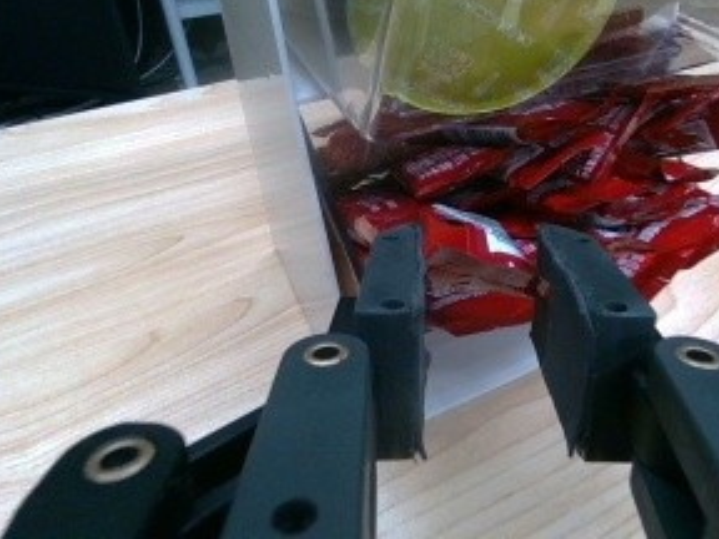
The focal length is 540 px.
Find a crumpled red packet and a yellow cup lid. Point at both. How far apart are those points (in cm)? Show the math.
Crumpled red packet: at (473, 280), depth ≈ 11.2 cm
Yellow cup lid: at (485, 16), depth ≈ 10.6 cm
Difference in the image plane ≈ 5.2 cm
Depth difference = 11.2 − 10.6 = 0.6 cm
Distance = √(difference in the image plane² + depth difference²) = √(5.2² + 0.6²) = 5.2 cm
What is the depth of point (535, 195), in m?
0.149
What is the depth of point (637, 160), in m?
0.167
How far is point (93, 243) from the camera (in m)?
0.285
